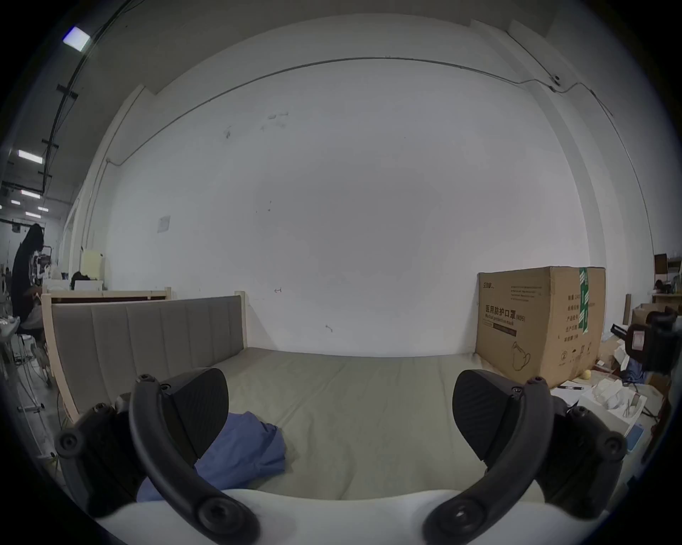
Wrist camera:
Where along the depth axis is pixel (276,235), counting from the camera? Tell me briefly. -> Around 1.26 metres.
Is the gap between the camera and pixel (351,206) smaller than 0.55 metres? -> Nope
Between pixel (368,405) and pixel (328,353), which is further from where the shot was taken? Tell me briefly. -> Pixel (328,353), by depth.
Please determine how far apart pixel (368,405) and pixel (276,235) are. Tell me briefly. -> Straight line: 1.10 metres.
